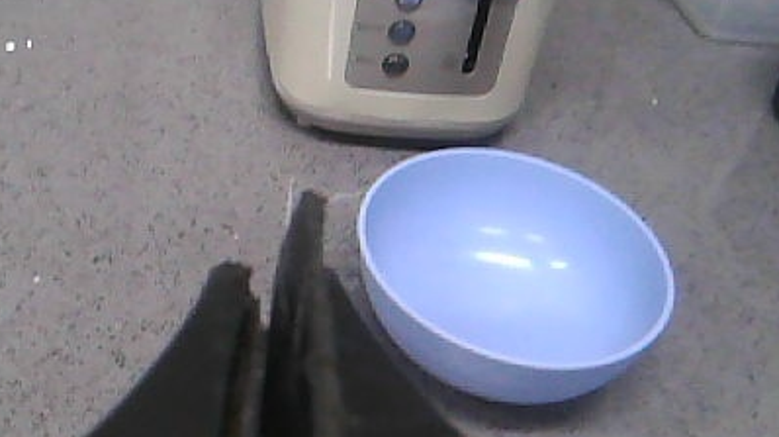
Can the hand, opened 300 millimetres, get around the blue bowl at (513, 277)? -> Yes.
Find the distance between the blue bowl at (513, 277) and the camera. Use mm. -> The blue bowl at (513, 277) lies at roughly 461 millimetres from the camera.
